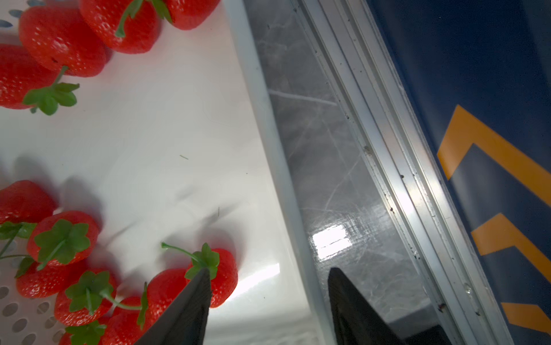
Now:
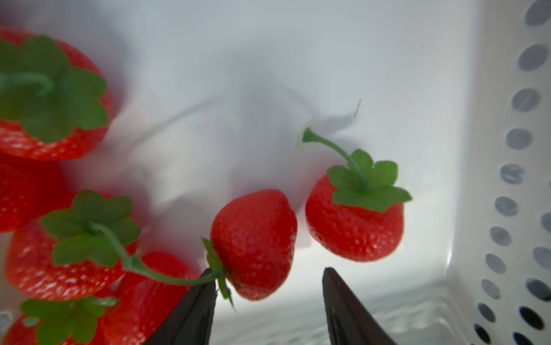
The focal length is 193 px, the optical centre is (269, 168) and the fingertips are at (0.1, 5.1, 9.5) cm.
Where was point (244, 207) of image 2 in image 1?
[155, 279]
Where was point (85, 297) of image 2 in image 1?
[90, 324]
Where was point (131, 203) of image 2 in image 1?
[109, 274]
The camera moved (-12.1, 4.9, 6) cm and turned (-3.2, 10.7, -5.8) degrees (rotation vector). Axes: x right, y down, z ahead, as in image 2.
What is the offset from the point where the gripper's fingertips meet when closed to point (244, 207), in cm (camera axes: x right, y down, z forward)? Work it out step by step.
Match in image 1: (155, 279)
Lens distortion: small
Without the rotation = (155, 279) rotated by (3.2, -10.7, 5.8) degrees = (92, 265)
Disparity in x = 92 - 244 = -152 px
Pixels from centre = 92 - 269 = -177 px
Depth = (focal length * move right - pixels from centre * move ahead) / disparity = (193 * (-12.1) - (-177) * 6) / (-152) = (-2335.3 - (-1062)) / (-152) = -1273.3 / (-152) = 8.4 cm
Right of the camera = (x - centre x) * depth / focal length = (244 - 269) * 8.4 / 193 = -1.1 cm
Down from the camera = (y - centre y) * depth / focal length = (207 - 168) * 8.4 / 193 = 1.7 cm
Offset = (right, down, depth) - fingertips = (-1.1, 1.7, 8.4) - (0.1, 5.1, 9.5) = (-1.2, -3.4, -1.1) cm
Would closing now pinch that exact spot? no
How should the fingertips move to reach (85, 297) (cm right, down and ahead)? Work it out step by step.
Match in image 1: (90, 324)
Lens distortion: small
Without the rotation = (90, 324) rotated by (3.2, -10.7, 5.8) degrees = (0, 317)
Disparity in x = 0 - 85 = -85 px
Pixels from centre = 0 - 269 = -269 px
Depth = (focal length * move right - pixels from centre * move ahead) / disparity = (193 * (-12.1) - (-269) * 6) / (-85) = (-2335.3 - (-1614)) / (-85) = -721.3 / (-85) = 8.5 cm
Right of the camera: about -8.1 cm
Down from the camera: about 5.3 cm
Offset = (right, down, depth) - fingertips = (-8.1, 5.3, 8.5) - (0.1, 5.1, 9.5) = (-8.2, 0.2, -1.0) cm
Would closing now pinch that exact spot? no
